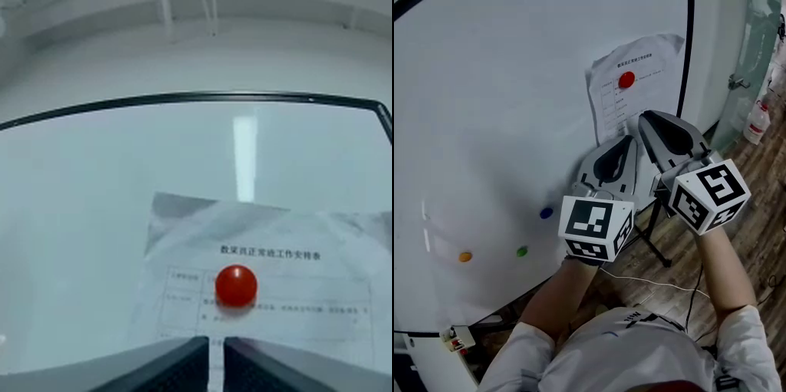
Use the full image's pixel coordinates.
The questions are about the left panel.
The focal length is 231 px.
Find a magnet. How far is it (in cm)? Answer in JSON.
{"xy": [235, 286], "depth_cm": 15.1}
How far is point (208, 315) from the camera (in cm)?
15.2
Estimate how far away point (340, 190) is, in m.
0.189
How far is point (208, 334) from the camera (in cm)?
14.7
